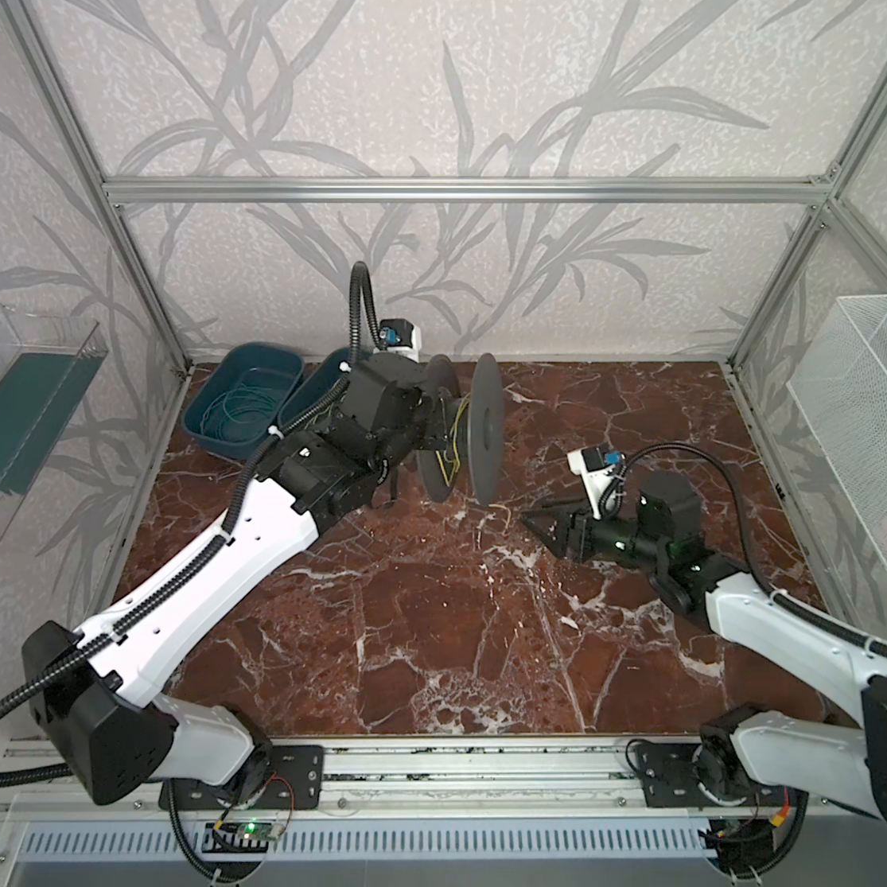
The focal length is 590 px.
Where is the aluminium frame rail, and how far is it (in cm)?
(827, 192), 96.2 cm
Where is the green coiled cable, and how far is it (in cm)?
(239, 412), 114.7 cm
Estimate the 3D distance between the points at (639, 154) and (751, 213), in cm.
25.3
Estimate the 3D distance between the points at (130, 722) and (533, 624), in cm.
61.1
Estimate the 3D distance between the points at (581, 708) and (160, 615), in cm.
61.9
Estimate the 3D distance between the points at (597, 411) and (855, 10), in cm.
69.7
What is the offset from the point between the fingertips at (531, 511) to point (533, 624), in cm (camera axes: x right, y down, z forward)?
1.2, 17.9, 5.6
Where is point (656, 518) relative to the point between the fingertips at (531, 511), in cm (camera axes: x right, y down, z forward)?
11.8, -2.0, -15.6
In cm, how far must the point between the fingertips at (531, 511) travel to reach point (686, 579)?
24.0
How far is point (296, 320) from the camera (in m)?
1.207
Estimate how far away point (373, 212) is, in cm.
102.9
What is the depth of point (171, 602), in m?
0.428
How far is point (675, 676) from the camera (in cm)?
83.9
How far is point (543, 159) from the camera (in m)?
0.954
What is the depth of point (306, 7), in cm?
78.8
